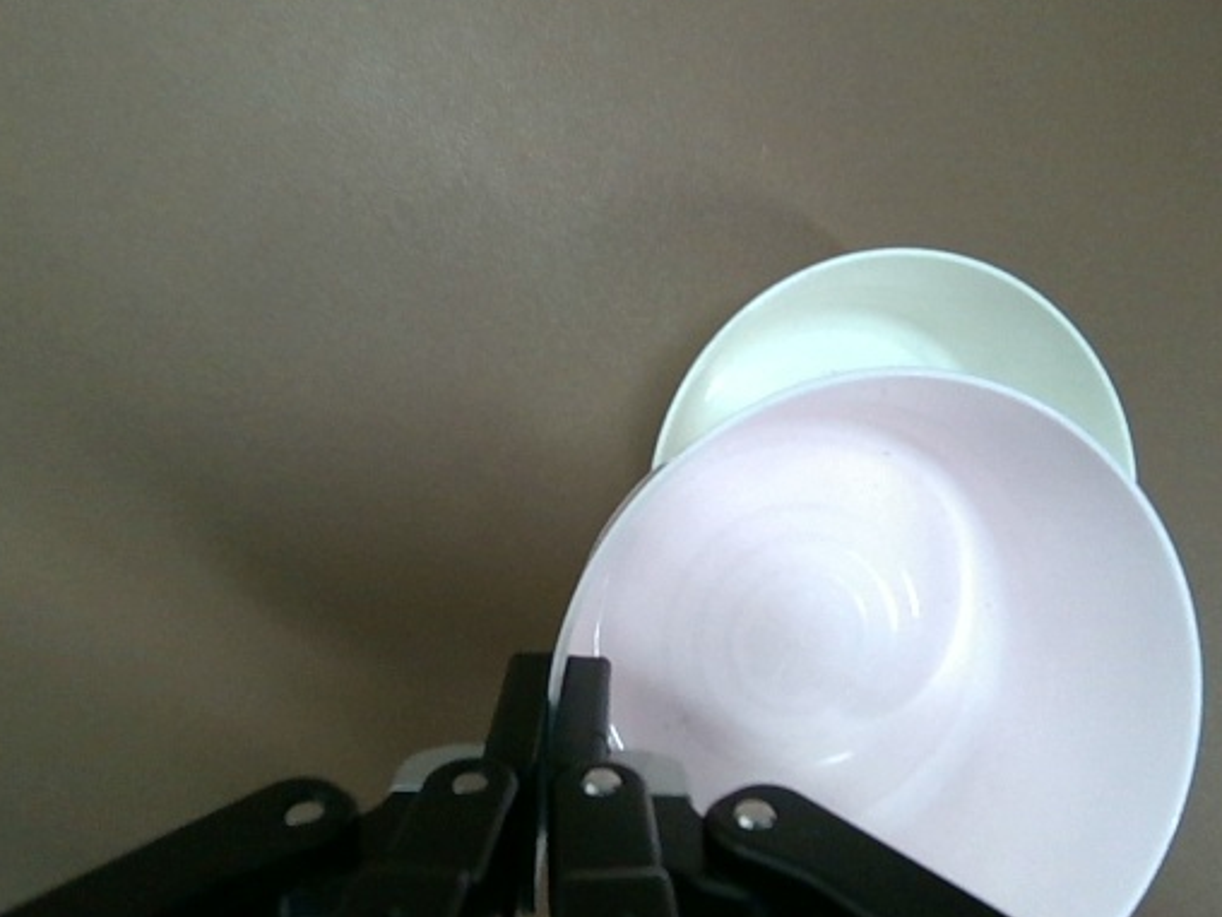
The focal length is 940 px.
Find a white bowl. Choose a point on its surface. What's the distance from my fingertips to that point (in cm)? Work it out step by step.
Where the fingertips would meet: at (557, 712), depth: about 16.4 cm
White bowl: at (879, 306), depth: about 24.8 cm
Ahead = object depth - fingertip depth = 24.8 - 16.4 = 8.4 cm
Right of the fingertips: about 8.0 cm
Down from the fingertips: about -7.6 cm
Distance = sqrt(ahead^2 + right^2 + down^2) = sqrt(8.4^2 + 8.0^2 + (-7.6)^2) = 13.9 cm
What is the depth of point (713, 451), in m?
0.195
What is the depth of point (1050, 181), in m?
0.258
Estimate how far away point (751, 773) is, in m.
0.198
